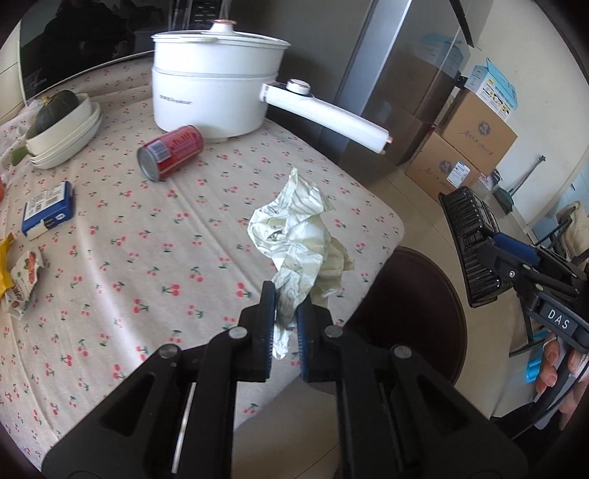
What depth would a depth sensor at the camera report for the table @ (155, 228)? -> 21.6 cm
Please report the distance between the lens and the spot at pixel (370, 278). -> 24.3 cm
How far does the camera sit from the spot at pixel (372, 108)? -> 40.5 cm
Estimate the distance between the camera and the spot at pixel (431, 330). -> 33.4 cm
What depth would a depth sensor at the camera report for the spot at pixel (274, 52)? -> 25.9 cm
